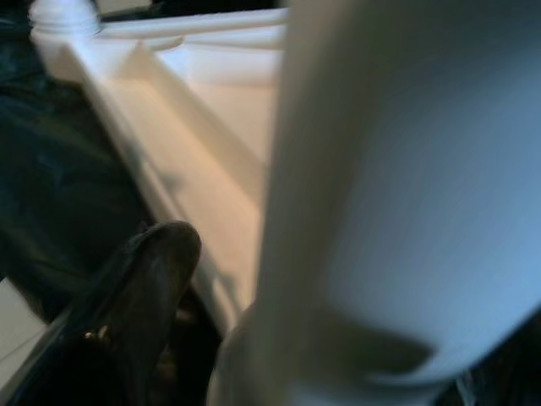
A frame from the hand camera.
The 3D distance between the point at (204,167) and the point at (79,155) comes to 8.9 centimeters.
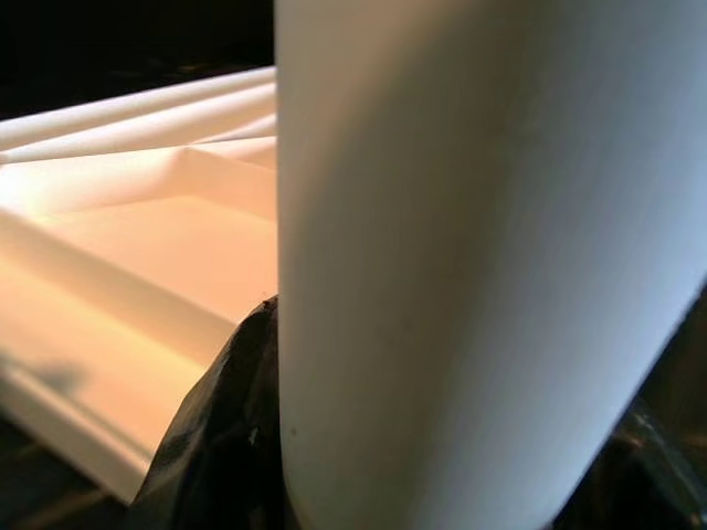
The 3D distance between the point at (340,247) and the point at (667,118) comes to 3.4 centimeters.
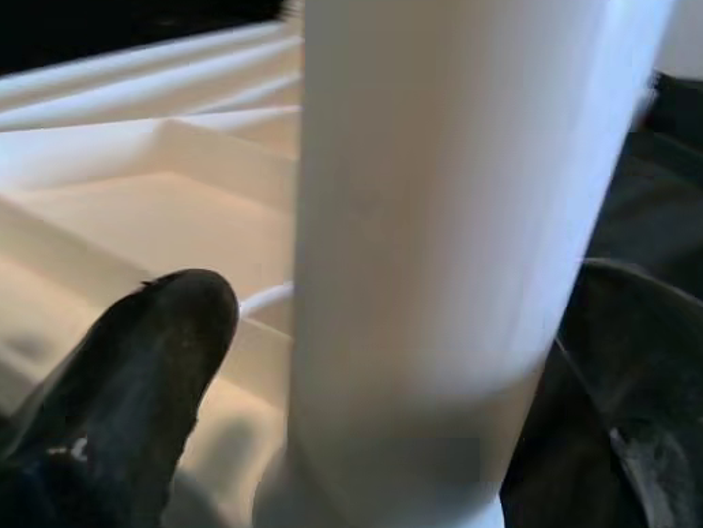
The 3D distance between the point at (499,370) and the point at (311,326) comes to 2.4 centimeters.
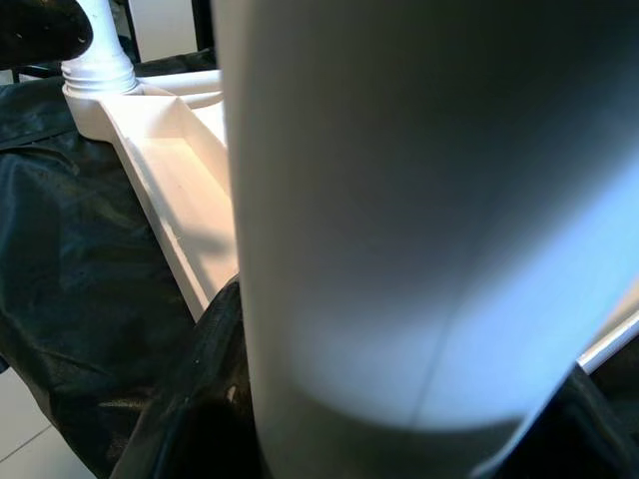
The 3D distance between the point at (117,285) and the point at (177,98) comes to 15.7 centimeters.
